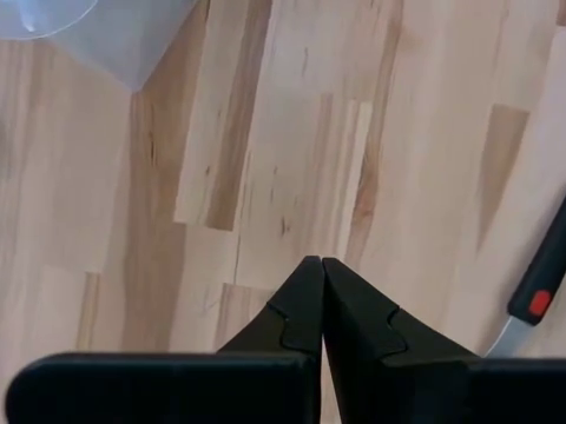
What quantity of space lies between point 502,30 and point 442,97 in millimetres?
72

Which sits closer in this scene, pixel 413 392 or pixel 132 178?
pixel 413 392

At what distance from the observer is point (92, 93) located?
0.275 meters

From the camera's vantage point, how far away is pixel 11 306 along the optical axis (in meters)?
0.275

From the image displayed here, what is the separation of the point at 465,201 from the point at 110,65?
11.27 inches

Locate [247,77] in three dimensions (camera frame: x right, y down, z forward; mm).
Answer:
(-27, -100, 283)

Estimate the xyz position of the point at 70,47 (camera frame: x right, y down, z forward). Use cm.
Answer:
(-15.2, -11.7, 27.2)

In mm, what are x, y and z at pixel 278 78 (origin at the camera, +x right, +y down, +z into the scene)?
(-3, -100, 285)

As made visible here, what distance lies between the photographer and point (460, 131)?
29.7 cm

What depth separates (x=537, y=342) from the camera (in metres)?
0.308

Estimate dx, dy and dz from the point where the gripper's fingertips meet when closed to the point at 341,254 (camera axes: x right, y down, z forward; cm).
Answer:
(3.4, 1.3, 18.4)

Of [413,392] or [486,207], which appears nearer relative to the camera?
[413,392]

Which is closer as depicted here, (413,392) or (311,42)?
(413,392)

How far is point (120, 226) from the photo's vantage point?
28.0 cm

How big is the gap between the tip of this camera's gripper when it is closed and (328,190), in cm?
18.6

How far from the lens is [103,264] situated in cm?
28.0

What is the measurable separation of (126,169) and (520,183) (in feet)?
1.000

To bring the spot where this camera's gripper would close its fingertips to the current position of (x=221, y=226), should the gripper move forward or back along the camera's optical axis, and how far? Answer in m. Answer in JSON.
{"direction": "forward", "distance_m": 0.176}

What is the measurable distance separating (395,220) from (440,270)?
5.4 centimetres

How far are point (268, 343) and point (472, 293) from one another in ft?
0.951

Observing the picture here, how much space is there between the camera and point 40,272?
0.906 ft

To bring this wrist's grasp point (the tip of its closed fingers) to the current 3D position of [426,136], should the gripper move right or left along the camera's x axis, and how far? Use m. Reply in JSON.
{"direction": "right", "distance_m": 0.100}

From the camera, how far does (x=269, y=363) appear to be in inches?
1.41

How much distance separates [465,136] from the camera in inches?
11.69

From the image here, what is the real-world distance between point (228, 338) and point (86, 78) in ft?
0.712
